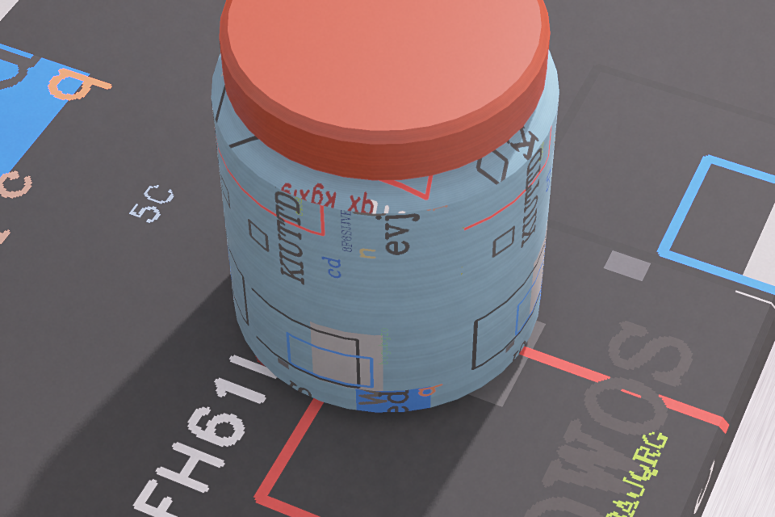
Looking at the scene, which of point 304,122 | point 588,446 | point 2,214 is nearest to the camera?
point 304,122

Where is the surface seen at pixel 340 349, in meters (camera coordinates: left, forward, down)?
(0.011, 0.429, 0.021)

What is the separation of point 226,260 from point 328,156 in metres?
0.108

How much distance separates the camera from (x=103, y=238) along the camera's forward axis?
1.610ft

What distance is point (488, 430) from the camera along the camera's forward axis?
0.449 meters

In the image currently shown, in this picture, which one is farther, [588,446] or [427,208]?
[588,446]

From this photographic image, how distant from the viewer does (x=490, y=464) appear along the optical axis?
442 millimetres

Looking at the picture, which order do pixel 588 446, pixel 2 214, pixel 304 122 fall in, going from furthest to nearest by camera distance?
pixel 2 214
pixel 588 446
pixel 304 122

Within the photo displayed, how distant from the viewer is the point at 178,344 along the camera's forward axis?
467mm

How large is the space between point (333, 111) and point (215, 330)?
106 millimetres

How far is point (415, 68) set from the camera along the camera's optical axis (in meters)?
0.391

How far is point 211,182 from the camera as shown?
50.4 cm

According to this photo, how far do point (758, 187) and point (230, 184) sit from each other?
162 millimetres

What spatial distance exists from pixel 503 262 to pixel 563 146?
0.101m

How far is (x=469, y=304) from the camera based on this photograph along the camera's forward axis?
1.383ft

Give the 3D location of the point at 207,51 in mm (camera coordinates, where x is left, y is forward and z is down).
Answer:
(53, 538, -61)

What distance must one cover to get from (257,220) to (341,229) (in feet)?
0.079

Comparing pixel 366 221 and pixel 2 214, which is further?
pixel 2 214

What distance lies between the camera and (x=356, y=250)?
1.313ft

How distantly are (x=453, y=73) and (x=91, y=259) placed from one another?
0.458 feet

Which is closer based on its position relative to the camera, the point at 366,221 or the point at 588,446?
the point at 366,221

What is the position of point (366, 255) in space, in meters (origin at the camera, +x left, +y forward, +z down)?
(0.005, 0.401, -0.001)

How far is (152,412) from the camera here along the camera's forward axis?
1.487ft
